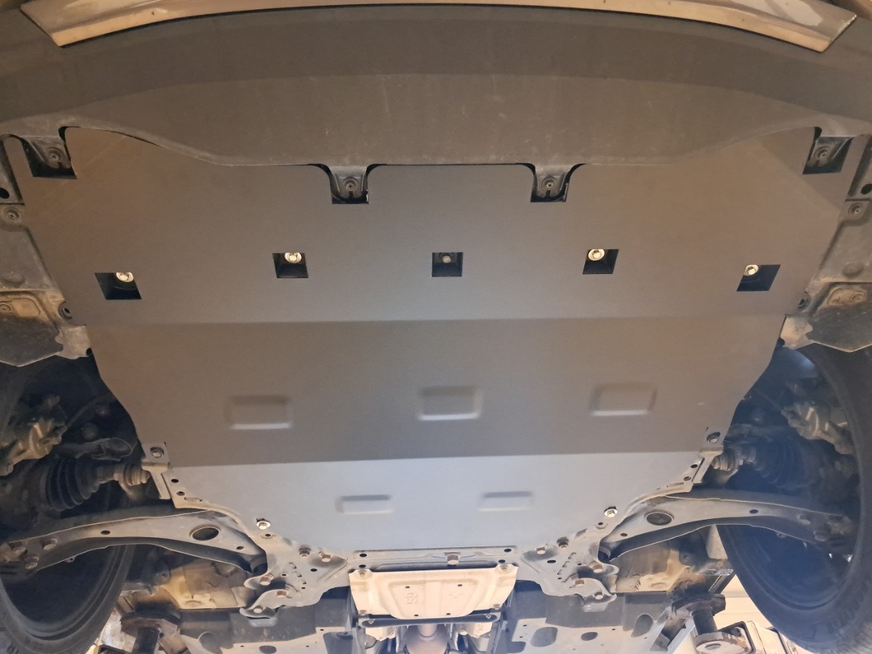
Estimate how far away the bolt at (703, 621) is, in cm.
157.0
